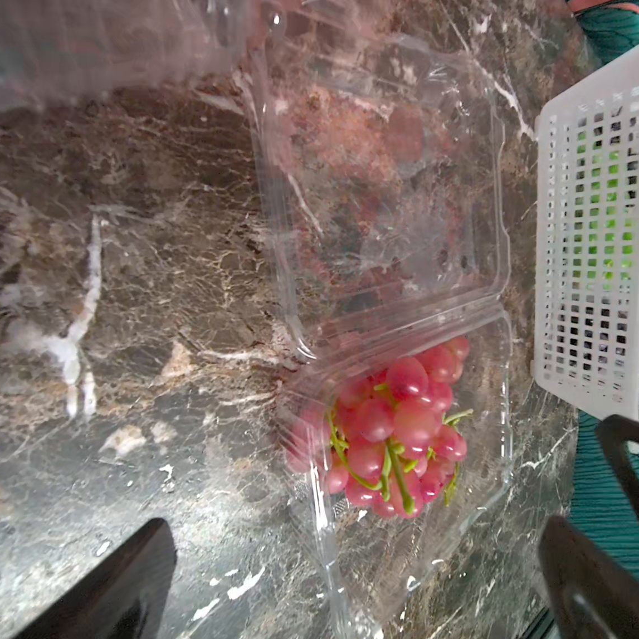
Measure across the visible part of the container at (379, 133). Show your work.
Physical span ≈ 37.0 cm
Edges: (371, 38), (410, 591)
Apparent span = sqrt((410 - 371)^2 + (591 - 38)^2) = 554 px
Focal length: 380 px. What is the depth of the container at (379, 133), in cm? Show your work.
Depth = focal length * physical span / apparent span = 380 * 37.0 / 554 = 25.4 cm
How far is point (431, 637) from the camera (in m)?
0.331
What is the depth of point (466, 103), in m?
0.294
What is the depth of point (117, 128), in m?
0.142
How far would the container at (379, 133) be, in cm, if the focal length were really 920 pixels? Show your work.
Depth = focal length * physical span / apparent span = 920 * 37.0 / 554 = 61.4 cm
